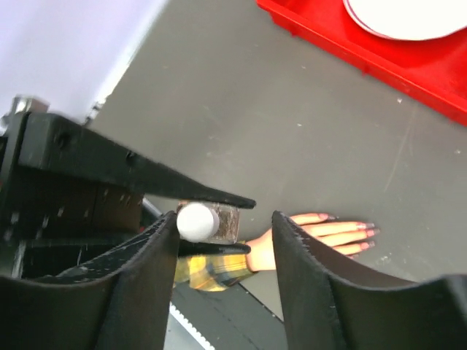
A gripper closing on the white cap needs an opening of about 1.8 cm.
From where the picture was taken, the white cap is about 11.9 cm away.
